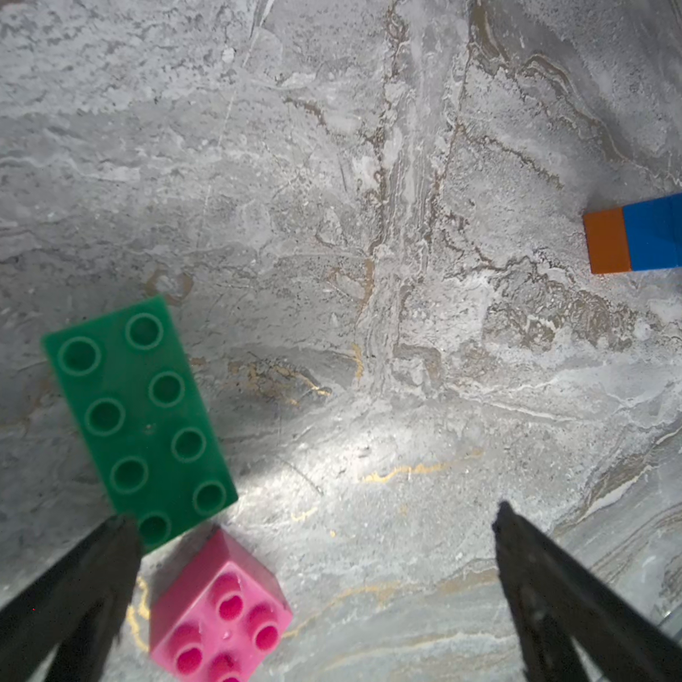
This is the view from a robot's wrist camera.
**Question:** How far is the green brick at x=119, y=363 beyond where the jaws currently end, along the gripper axis?
**Answer:** 1.0 inches.

**Question:** Find the left/right offset of the green brick at x=119, y=363 relative to the tips of the gripper.
A) 2.1 inches left
B) 2.1 inches right
**Answer:** A) 2.1 inches left

**Question:** In which direction and by how much should the end effector translate sideways to align with the pink brick at x=221, y=616?
A) 1.1 inches right
B) 1.1 inches left
**Answer:** B) 1.1 inches left

